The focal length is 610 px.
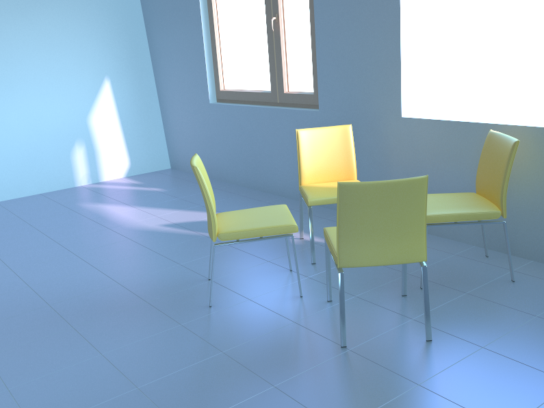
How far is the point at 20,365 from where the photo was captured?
99.7 inches

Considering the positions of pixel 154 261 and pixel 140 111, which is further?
pixel 140 111

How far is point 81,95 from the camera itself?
19.0 feet

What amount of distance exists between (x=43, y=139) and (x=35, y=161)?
21cm

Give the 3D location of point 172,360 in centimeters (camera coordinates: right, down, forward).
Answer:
(-41, 64, 248)

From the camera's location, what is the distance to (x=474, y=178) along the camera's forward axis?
342 cm

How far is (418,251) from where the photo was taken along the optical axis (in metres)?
2.43

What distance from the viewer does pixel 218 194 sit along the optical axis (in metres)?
5.13

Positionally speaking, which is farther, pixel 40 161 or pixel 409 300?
pixel 40 161

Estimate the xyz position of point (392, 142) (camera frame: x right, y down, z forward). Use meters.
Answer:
(0.76, -0.39, 3.85)

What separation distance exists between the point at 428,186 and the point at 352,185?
5.05 feet

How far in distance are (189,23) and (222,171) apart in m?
1.36

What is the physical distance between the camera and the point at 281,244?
149 inches

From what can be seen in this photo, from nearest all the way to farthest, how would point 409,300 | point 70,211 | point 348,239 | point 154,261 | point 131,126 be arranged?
point 348,239 → point 409,300 → point 154,261 → point 70,211 → point 131,126

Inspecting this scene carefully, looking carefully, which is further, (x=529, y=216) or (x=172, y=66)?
(x=172, y=66)

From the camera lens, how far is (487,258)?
3322 millimetres

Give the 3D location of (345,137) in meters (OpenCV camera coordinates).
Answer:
(0.45, -0.40, 3.69)

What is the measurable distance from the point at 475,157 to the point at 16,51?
413 cm

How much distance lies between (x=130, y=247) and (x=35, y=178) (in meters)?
2.17

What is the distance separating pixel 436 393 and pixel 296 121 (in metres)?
2.77

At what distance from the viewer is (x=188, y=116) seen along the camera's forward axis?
5.84 meters

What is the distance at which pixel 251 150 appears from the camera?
201 inches

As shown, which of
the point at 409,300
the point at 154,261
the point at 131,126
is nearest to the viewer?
the point at 409,300
